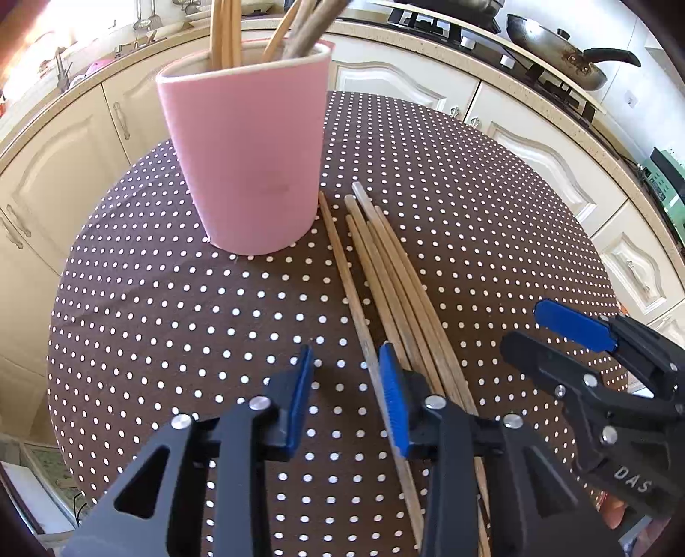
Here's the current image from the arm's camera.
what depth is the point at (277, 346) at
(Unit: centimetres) approximately 12.9 cm
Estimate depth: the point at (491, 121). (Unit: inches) approximately 15.8 in
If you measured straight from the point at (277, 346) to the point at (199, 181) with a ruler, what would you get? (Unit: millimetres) approximately 91 mm
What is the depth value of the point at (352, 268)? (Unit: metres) approximately 0.156 m
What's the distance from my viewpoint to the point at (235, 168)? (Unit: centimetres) approximately 9.8 cm
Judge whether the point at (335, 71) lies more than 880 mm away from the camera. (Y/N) N
